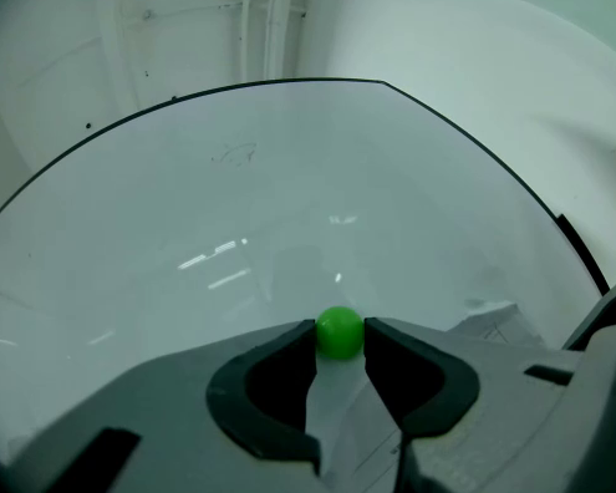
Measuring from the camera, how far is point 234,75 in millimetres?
1412

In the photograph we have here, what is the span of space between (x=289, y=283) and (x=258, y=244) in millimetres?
38

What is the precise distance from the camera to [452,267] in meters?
0.132

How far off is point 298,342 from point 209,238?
105 mm

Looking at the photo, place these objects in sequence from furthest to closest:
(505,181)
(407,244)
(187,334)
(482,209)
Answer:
(505,181) → (482,209) → (407,244) → (187,334)

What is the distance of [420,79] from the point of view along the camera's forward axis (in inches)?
24.89

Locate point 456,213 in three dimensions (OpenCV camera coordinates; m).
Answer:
(0.159, -0.033, 0.163)

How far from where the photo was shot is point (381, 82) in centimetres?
40.4

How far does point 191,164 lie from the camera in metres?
0.182

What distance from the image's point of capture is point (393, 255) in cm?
13.7

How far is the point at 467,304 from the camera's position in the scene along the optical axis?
4.56 inches

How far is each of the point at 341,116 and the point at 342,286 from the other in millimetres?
267

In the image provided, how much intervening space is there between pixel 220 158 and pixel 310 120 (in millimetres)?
142

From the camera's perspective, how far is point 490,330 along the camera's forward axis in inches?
4.40

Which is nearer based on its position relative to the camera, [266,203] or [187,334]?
[187,334]

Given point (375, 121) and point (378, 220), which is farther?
point (375, 121)

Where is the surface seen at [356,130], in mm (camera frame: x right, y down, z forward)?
(66, -167, 233)

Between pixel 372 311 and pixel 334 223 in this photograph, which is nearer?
pixel 372 311

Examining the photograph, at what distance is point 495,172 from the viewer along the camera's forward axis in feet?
0.720

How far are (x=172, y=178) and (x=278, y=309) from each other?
17.2 cm

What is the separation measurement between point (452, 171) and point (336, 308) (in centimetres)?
24.6

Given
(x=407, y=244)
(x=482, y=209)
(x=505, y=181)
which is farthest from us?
(x=505, y=181)

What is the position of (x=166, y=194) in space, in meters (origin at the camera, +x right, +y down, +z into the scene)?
(-0.139, -0.047, 0.160)
